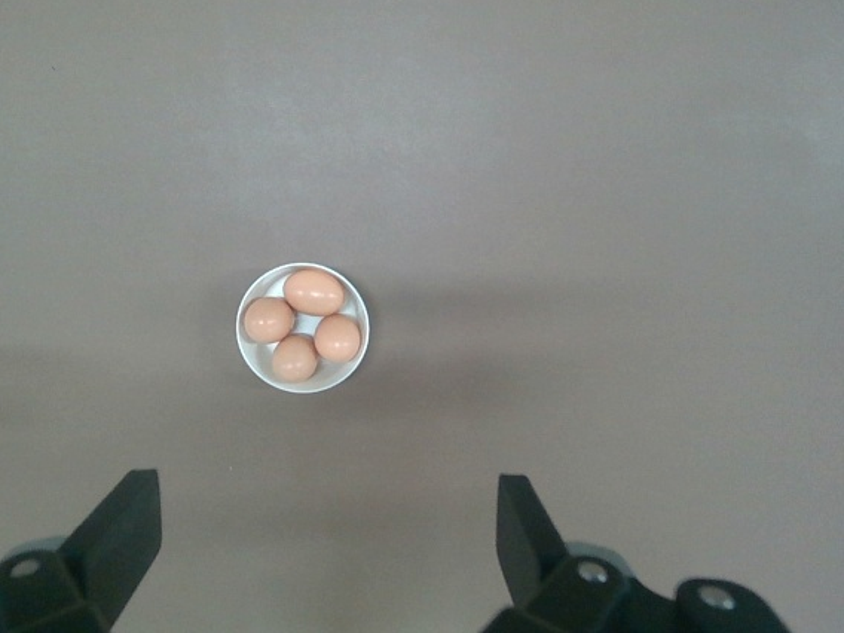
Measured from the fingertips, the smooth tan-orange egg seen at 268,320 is 35.7 cm away.
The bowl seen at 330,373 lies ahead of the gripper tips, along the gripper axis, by 36.6 cm.
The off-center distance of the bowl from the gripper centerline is 2.4 cm to the left.
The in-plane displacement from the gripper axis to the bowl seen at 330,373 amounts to 2.4 cm to the left and 7.1 cm down.
